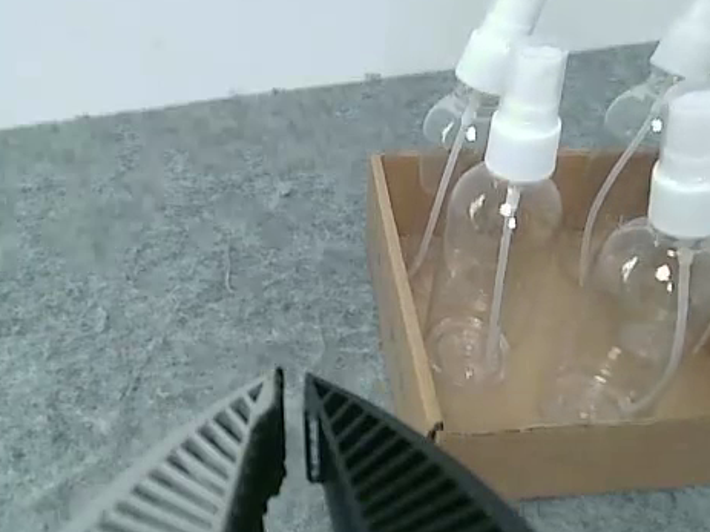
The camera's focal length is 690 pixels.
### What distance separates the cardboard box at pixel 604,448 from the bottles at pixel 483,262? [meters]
Just about 0.077 m.

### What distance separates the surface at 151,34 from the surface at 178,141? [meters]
Just about 0.067 m.

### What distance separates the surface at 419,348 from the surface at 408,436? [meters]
Just about 0.135 m.

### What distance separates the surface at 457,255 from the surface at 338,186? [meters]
Just about 0.151 m.

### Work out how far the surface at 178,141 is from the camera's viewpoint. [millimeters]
Depth: 427 mm.

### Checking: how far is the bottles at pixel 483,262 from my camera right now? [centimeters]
Close to 26.0 cm.

